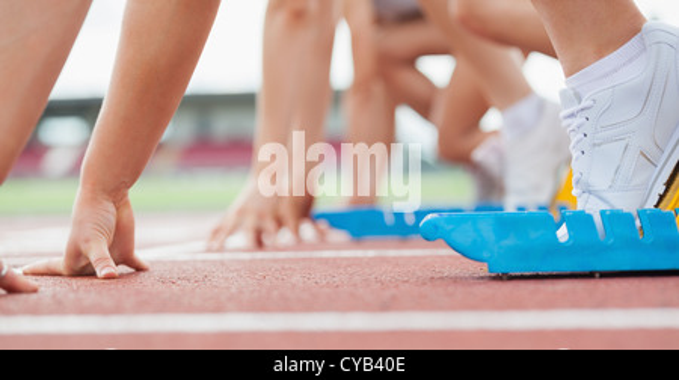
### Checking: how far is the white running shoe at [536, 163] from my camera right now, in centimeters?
About 156.9 cm.

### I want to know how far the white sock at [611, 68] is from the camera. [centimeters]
The white sock at [611, 68] sits about 106.9 cm away.

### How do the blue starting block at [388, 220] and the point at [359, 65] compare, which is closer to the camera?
The blue starting block at [388, 220], it seems.

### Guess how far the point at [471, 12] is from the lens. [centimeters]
That's 146.0 cm.

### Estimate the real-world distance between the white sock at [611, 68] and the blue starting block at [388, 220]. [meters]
Around 0.615 m, point to point.

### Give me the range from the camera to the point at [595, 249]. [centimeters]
Roughly 103.6 cm from the viewpoint.

